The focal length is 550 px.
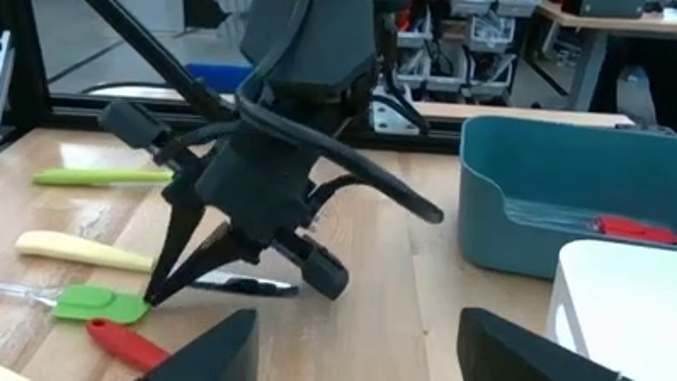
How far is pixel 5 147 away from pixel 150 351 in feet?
1.29

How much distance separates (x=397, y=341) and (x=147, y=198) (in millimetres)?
274

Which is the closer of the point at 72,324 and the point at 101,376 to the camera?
the point at 101,376

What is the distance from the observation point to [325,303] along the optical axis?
1.231ft

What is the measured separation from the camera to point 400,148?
61.3 centimetres

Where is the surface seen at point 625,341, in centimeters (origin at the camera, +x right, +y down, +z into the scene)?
(16.5, 8.7, 32.0)

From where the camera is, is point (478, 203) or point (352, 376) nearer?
point (352, 376)

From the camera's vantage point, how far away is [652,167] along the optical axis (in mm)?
474

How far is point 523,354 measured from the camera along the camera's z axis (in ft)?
0.27

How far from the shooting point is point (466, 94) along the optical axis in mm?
2130

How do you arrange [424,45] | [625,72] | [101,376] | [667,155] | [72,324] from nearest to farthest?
[101,376], [72,324], [667,155], [424,45], [625,72]

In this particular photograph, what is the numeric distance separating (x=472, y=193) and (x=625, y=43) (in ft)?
7.14

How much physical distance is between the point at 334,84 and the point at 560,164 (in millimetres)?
291

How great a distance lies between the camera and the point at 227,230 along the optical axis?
343 mm

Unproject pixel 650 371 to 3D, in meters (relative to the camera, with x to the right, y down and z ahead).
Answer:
(0.182, 0.106, 0.324)

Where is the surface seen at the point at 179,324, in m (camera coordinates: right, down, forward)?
(-0.104, 0.087, 0.347)

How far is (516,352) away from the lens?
0.08 metres

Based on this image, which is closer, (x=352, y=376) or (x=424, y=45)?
(x=352, y=376)

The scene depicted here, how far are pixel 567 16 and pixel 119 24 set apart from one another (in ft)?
5.81

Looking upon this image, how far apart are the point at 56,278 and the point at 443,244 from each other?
0.978 feet

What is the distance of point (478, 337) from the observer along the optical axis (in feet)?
0.31

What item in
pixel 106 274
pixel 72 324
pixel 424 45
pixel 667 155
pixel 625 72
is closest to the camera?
pixel 72 324

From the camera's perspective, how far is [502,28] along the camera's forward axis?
202.0 cm
